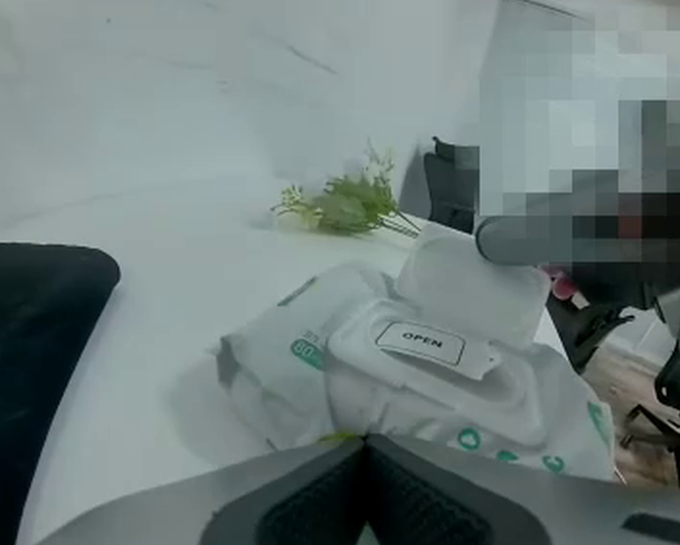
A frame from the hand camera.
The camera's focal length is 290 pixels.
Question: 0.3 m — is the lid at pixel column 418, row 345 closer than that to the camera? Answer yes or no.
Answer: Yes.

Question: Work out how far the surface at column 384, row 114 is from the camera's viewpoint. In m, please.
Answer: 1.236 m from the camera.

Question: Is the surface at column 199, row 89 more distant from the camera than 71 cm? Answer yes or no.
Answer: No.

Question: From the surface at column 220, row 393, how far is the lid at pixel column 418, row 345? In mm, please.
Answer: They're about 102 mm apart.

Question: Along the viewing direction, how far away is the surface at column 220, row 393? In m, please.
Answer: About 0.135 m.

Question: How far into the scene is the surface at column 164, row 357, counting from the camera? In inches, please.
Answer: Roughly 5.8 in.

